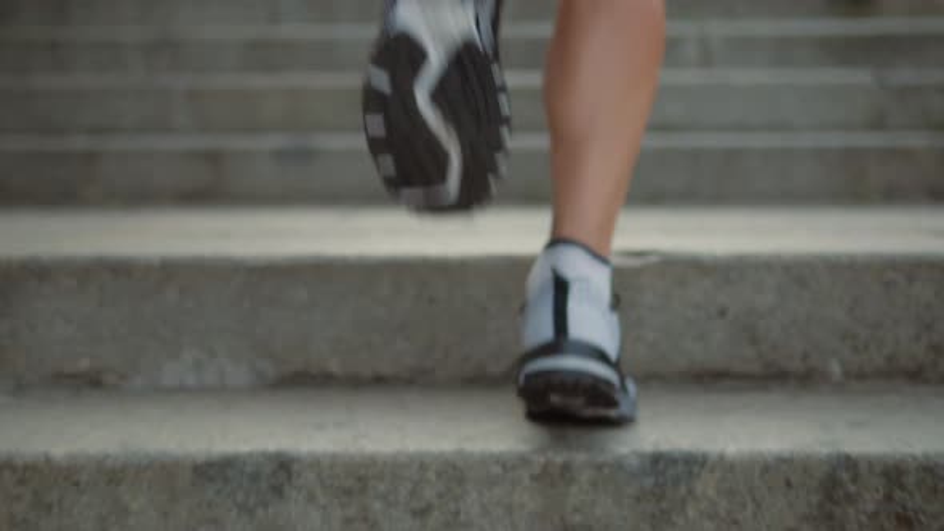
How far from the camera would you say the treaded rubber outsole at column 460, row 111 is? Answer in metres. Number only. 1.198
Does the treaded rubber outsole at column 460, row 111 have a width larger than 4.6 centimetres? Yes.
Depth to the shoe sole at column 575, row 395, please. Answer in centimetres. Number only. 126.5
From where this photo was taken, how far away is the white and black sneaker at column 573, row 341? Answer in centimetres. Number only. 126.6
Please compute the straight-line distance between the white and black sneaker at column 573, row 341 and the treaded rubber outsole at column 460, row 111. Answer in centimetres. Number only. 20.6
